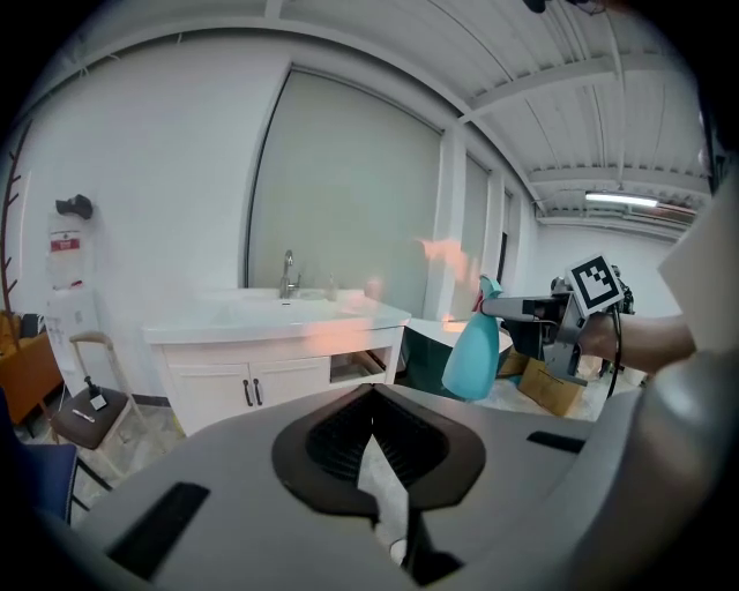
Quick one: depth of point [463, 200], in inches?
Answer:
60.3 in
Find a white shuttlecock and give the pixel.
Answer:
This image doesn't seem to have a white shuttlecock in it.
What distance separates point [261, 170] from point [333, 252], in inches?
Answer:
29.1 in
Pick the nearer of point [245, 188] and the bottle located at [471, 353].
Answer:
the bottle located at [471, 353]
